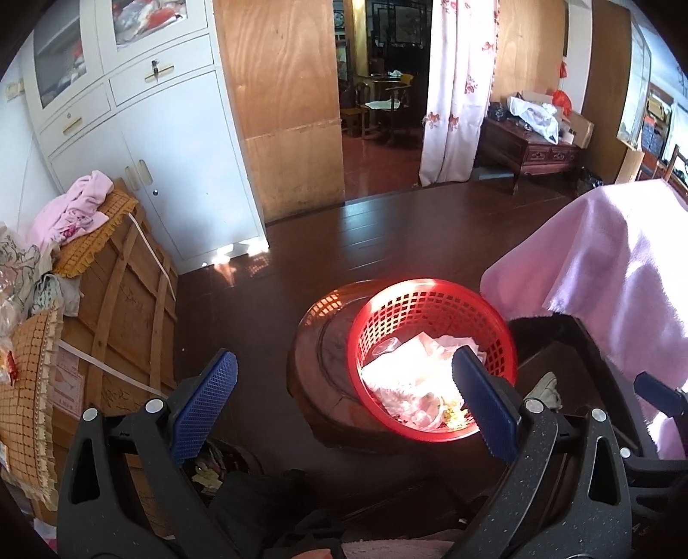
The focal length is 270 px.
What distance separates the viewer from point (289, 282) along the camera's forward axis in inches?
42.99

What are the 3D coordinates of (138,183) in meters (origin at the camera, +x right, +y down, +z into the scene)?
(-0.788, -0.350, 0.738)

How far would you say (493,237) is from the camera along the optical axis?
1265 mm

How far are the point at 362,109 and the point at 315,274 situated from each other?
2.356m

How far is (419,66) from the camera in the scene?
268.0 cm

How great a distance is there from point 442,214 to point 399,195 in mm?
309

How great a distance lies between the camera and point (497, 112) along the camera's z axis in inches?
53.29

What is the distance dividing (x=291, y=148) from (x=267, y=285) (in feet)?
2.440

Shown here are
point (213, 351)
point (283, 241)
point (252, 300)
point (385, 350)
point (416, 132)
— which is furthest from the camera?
point (416, 132)

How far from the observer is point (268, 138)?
46.78 inches

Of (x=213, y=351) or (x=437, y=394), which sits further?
(x=213, y=351)

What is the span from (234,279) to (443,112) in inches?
61.18

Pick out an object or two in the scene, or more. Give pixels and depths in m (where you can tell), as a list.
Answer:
- slatted wooden crate [125,313]: 0.586 m
- woven yellow mat [93,238]
- crumpled pink garment [74,210]
- low round dark wooden stool [318,357]: 0.455 m
- dark wooden floor [365,249]: 1.243 m
- white metal cabinet [141,141]: 0.636 m

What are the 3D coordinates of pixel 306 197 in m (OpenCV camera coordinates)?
(-0.228, -0.465, 1.521)

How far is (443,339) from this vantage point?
1.118 ft

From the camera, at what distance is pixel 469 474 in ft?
1.824

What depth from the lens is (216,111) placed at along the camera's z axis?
0.704 meters

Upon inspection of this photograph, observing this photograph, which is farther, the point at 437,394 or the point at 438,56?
the point at 438,56
